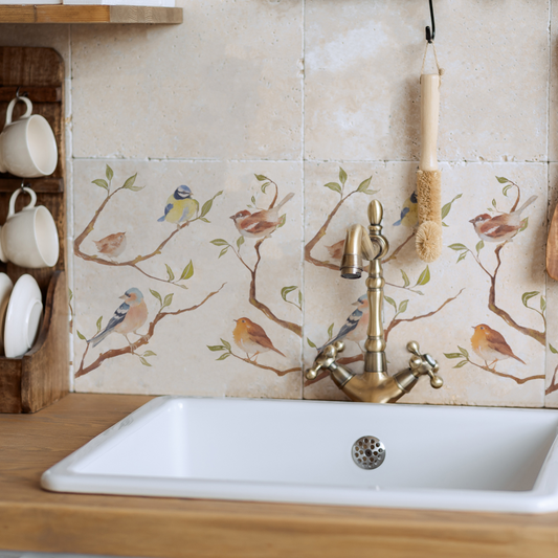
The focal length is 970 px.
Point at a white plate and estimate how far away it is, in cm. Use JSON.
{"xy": [22, 317], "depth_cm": 137.4}
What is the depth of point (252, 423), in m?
1.339
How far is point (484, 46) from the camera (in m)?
1.339
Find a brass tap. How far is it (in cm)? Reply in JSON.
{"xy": [375, 338], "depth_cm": 134.1}
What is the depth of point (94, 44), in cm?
142.1
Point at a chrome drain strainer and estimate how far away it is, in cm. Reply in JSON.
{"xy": [367, 452], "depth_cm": 130.2}
